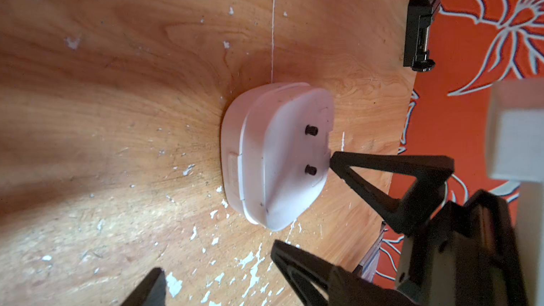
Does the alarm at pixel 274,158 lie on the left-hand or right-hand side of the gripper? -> Right.
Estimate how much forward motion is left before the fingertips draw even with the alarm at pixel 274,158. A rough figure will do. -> Approx. 7 cm.
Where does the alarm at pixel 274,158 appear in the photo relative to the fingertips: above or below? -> Above.
